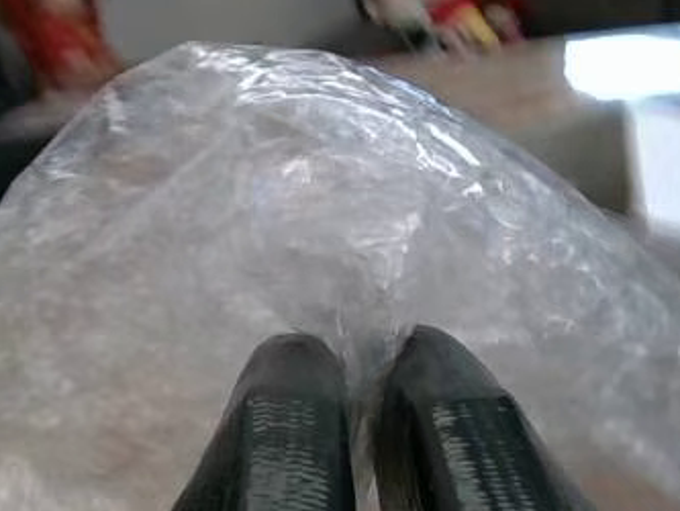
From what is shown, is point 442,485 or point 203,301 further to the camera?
point 203,301

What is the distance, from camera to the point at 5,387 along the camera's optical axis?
0.122 metres

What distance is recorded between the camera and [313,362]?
0.267 feet

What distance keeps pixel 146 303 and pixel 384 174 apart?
0.038 m

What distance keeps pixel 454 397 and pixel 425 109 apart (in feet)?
0.178

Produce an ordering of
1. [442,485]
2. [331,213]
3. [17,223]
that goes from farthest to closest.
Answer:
[17,223]
[331,213]
[442,485]

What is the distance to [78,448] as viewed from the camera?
0.116 metres

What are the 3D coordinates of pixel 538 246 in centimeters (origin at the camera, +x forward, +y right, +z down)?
(11.3, 2.6, -0.1)

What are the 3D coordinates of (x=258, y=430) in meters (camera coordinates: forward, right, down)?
(0.067, -0.007, 0.014)

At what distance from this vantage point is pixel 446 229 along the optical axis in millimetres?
110

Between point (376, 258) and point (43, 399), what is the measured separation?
54mm

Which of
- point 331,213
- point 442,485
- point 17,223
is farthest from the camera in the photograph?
point 17,223

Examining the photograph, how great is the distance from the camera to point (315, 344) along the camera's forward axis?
0.089 metres

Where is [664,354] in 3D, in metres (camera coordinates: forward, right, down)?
(0.108, 0.042, 0.013)

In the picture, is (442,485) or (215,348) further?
(215,348)

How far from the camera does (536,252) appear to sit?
0.369 feet

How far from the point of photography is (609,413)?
109 mm

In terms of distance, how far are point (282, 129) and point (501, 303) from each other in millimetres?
38

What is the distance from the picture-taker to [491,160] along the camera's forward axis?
0.118 m

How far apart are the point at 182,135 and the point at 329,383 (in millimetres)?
57

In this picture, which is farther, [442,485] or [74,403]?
[74,403]

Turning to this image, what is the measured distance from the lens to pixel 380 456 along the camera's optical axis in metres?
0.092
